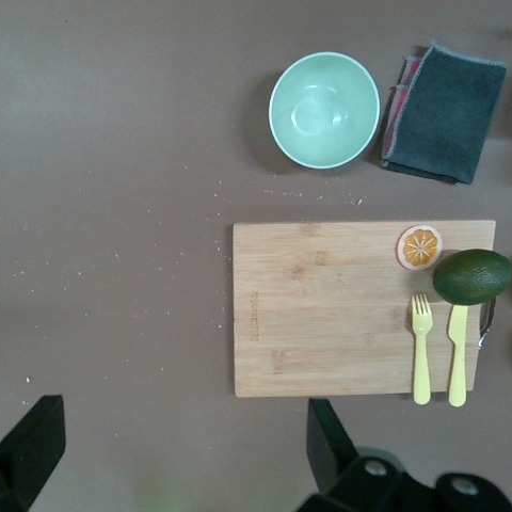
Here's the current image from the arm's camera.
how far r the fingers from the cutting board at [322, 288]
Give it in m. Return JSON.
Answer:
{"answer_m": 0.391}
